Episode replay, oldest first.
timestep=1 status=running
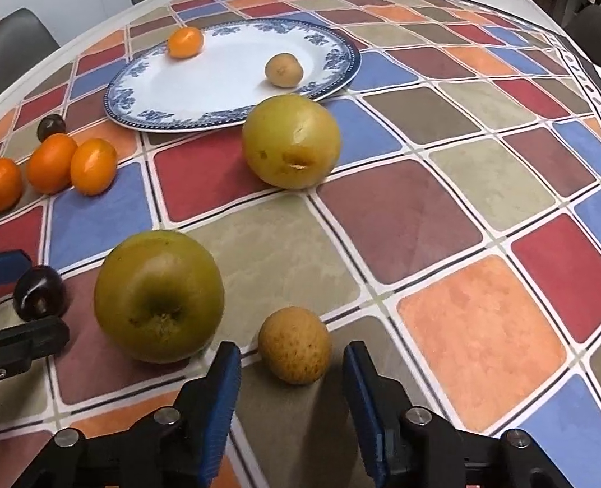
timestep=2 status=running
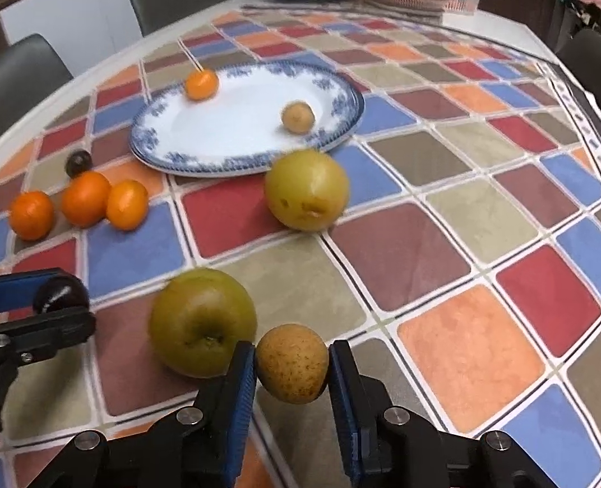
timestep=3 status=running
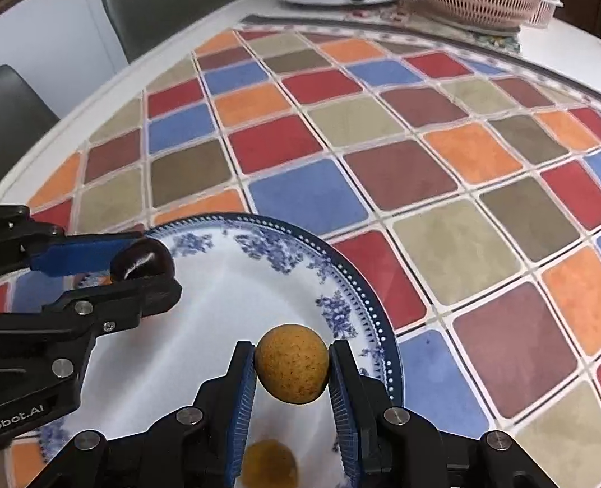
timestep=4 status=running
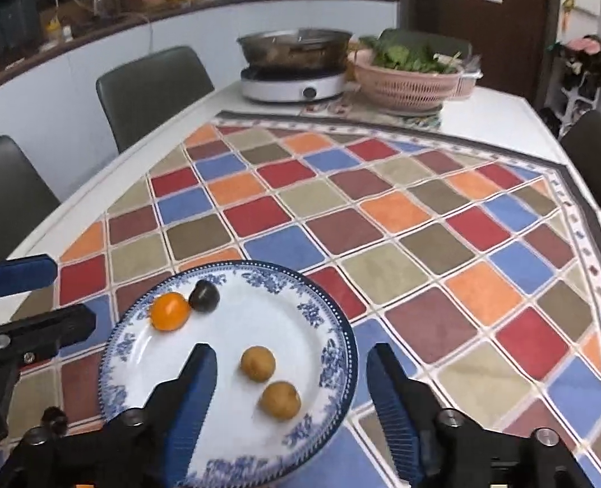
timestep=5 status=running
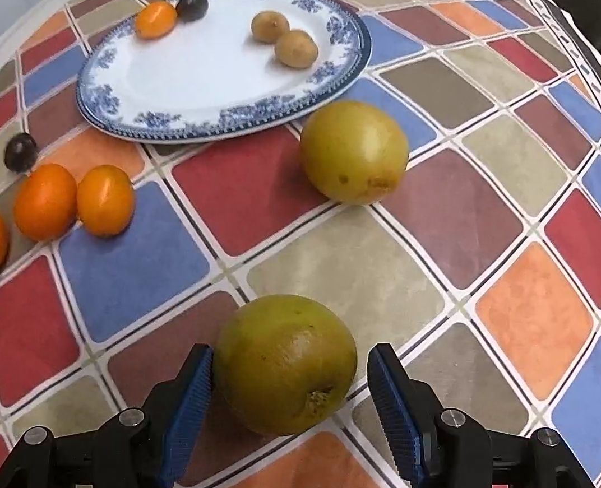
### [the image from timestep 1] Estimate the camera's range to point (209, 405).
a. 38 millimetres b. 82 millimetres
b

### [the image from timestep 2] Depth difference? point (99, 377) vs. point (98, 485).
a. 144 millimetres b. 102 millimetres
b

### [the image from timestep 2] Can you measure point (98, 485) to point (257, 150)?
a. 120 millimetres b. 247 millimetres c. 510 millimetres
b

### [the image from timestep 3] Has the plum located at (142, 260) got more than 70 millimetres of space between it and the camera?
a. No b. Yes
b

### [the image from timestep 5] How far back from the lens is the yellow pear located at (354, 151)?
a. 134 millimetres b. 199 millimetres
a

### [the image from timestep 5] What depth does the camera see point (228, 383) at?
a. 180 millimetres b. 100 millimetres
b

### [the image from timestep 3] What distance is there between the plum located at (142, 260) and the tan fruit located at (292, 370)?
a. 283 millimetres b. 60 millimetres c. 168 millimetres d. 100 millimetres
d

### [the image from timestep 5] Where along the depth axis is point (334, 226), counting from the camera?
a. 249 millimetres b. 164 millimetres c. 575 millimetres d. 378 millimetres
b

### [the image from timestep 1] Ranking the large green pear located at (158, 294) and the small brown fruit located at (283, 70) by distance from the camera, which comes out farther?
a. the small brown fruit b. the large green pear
a

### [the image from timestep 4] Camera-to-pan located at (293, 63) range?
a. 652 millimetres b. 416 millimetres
a

